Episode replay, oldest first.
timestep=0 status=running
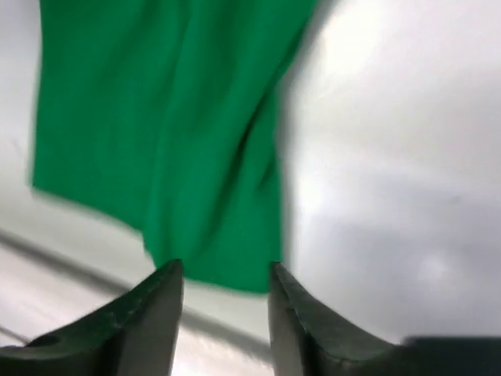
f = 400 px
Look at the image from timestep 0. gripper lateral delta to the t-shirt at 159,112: Left 5 centimetres
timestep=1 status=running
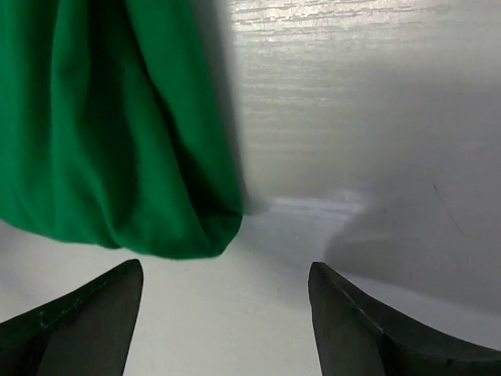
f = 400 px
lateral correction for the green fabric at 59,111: Left
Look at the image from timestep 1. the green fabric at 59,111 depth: 13 centimetres
